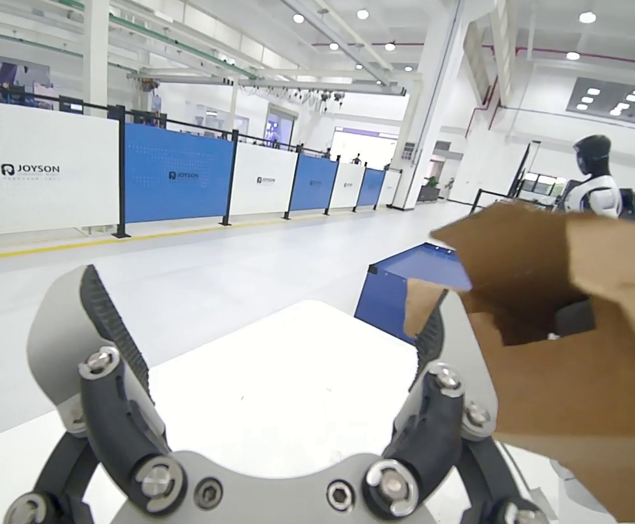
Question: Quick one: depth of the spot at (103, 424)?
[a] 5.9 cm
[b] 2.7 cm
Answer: [a] 5.9 cm

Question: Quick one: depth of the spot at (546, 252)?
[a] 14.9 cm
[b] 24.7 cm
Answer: [a] 14.9 cm

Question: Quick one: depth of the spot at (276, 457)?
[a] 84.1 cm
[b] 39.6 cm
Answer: [b] 39.6 cm

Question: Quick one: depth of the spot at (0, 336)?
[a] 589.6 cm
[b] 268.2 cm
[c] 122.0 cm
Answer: [c] 122.0 cm

